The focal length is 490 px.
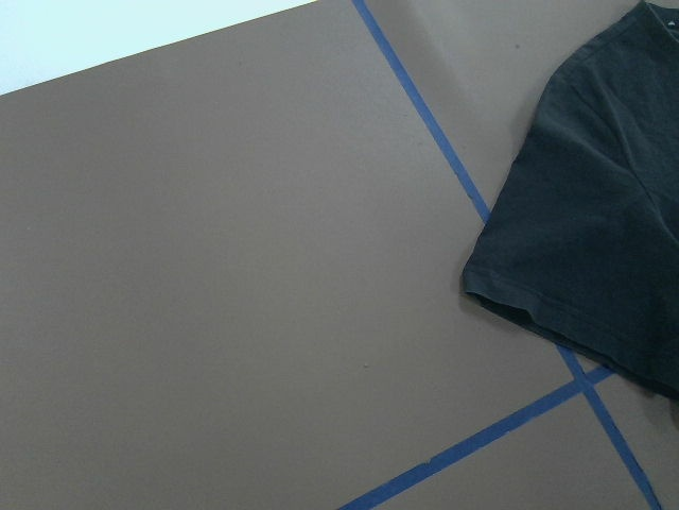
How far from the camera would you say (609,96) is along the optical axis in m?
0.454

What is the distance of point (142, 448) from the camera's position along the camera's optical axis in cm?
32.9

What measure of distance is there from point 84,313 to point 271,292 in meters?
0.133

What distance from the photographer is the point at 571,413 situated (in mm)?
360

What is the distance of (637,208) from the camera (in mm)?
411

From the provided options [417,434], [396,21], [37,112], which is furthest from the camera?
[396,21]

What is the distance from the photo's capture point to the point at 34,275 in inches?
14.13

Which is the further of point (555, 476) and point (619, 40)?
point (619, 40)

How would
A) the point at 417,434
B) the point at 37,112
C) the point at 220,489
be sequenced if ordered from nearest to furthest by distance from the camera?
the point at 220,489 < the point at 417,434 < the point at 37,112

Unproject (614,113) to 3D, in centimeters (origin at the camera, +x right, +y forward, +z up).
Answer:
(24.9, 44.6, 13.1)

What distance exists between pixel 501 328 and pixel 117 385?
0.281m

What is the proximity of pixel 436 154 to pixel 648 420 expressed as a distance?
0.856 feet

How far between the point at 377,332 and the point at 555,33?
34.5 cm

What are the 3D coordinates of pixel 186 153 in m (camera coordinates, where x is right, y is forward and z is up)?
(-0.125, 0.402, 0.085)

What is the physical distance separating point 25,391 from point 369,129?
325 millimetres

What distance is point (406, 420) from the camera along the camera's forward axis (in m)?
0.349

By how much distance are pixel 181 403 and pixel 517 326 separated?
25.2cm

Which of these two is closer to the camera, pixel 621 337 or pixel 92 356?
pixel 92 356

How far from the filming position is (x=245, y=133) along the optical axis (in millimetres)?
413

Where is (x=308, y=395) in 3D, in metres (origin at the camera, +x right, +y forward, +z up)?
(-0.022, 0.348, -0.097)

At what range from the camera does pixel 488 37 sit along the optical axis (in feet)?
1.533

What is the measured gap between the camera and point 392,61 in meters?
0.448
